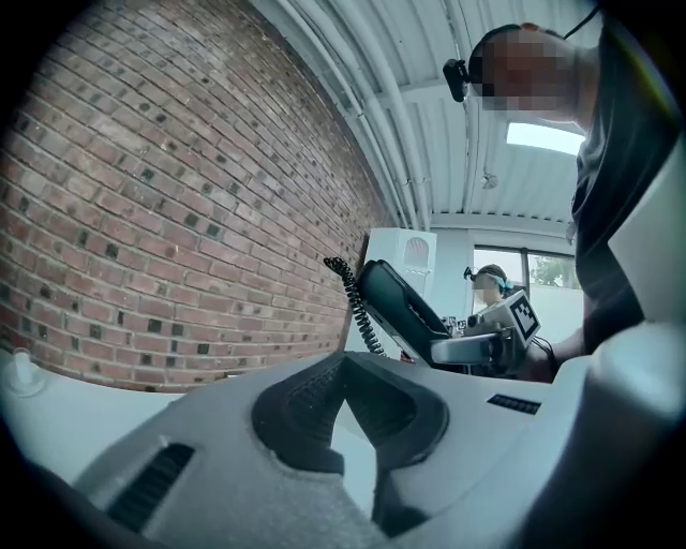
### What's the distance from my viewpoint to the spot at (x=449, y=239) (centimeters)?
223.1 centimeters from the camera.

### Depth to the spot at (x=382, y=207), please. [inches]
Roughly 70.7 inches from the viewpoint.

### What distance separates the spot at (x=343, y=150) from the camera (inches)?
That's 41.5 inches.

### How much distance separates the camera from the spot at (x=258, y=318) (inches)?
Roughly 25.6 inches from the viewpoint.

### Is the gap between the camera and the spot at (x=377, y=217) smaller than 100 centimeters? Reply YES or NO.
NO

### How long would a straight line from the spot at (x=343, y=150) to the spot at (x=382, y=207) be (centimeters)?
About 88.6 centimeters, straight-line.

